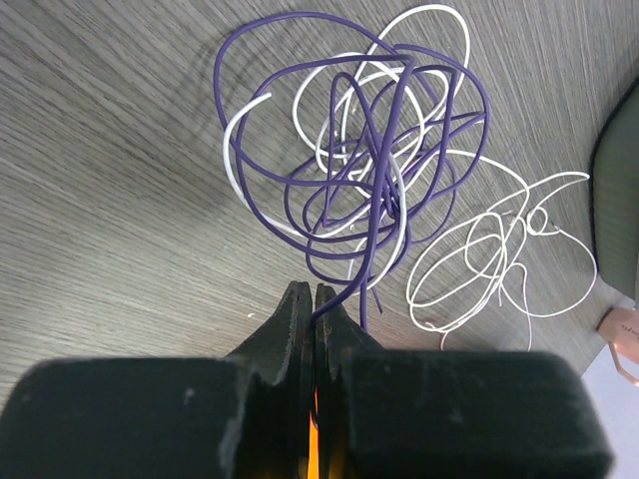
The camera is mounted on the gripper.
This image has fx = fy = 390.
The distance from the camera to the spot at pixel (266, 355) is 79 millimetres.
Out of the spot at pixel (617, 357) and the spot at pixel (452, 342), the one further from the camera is the spot at pixel (617, 357).
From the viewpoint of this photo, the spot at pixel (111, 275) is 154 millimetres away.
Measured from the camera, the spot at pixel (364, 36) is 172 millimetres away.
